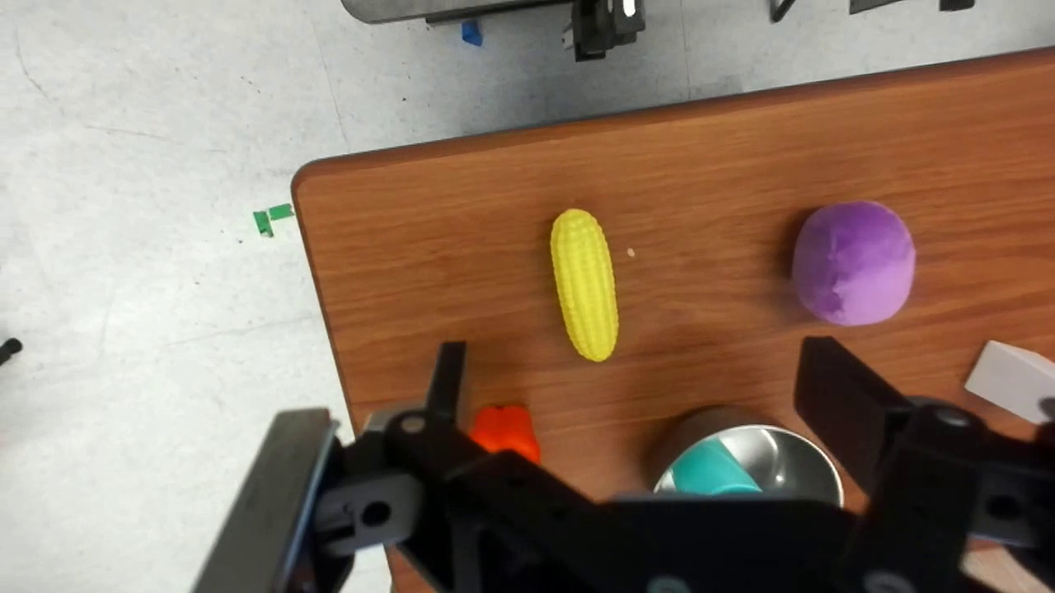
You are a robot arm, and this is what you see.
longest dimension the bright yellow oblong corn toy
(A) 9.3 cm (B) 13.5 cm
(A) 9.3 cm
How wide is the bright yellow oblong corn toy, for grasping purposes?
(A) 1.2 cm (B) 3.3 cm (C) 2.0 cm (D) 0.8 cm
(B) 3.3 cm
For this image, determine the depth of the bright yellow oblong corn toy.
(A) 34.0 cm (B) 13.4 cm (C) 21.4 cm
(A) 34.0 cm
